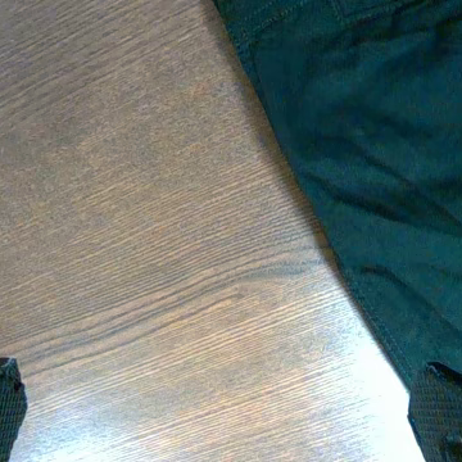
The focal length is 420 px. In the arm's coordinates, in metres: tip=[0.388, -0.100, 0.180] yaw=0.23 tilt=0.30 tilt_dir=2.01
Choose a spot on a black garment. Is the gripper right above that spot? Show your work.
Black garment: at (447, 103)
Going straight down, the gripper lands at: (236, 244)
Gap right in the picture ≈ 0.124 m
Gap up in the picture ≈ 0.090 m
Picture right, in the arm's axes = (cos(yaw), sin(yaw)) = (cos(0.23), sin(0.23)) = (0.974, 0.228)
Picture up, in the arm's axes = (-sin(yaw), cos(yaw)) = (-0.228, 0.974)
Move = gap right × picture right + gap up × picture up = 0.124 × (0.974, 0.228) + 0.090 × (-0.228, 0.974) = (0.100, 0.116) m
Goal = tip + move = (0.388, -0.100) + (0.100, 0.116) = (0.488, 0.016) m
Length of the move = √(0.100² + 0.116²) = 0.153 m
Lined up (within 0.02 m)? 0.153 ≥ 0.02, so no
